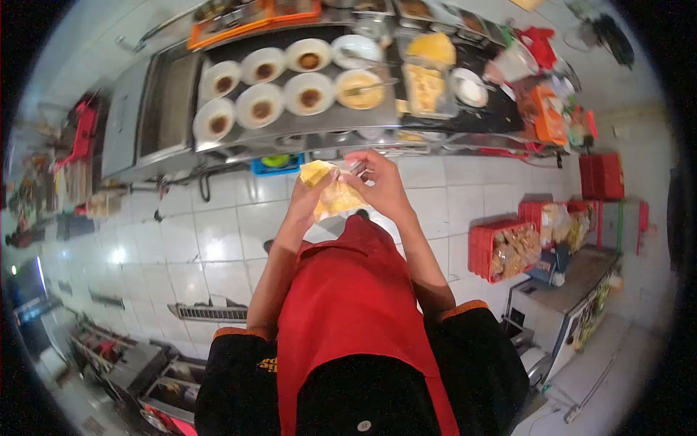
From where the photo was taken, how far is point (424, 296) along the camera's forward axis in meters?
0.443

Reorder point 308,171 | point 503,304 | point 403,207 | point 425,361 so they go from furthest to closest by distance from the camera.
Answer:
point 503,304 > point 308,171 > point 403,207 > point 425,361

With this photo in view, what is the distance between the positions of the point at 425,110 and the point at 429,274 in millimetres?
569

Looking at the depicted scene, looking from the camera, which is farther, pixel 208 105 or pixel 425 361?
pixel 208 105

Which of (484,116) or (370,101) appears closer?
(370,101)

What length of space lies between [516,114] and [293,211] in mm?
1084

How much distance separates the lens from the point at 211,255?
150.0 cm

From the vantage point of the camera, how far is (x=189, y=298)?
1.477 m

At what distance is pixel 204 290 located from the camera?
1.503m

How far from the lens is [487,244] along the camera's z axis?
1439 millimetres

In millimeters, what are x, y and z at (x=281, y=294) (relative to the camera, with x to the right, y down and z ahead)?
(-125, 151, 419)

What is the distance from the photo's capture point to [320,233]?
1.388 metres

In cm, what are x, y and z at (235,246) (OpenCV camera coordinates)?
(-81.8, 20.9, 154.1)

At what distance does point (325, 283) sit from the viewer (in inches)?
15.83

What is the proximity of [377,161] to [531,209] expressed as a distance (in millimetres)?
2099

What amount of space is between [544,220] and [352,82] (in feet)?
6.597

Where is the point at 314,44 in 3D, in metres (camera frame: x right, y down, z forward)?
(-0.107, -0.622, 0.616)

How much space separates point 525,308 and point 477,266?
876mm

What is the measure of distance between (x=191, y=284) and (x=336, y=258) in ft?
5.453

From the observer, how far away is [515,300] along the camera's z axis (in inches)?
68.31

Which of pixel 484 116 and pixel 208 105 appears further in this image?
pixel 484 116

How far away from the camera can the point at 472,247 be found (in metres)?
1.625

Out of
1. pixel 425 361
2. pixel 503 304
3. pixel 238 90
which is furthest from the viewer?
pixel 503 304
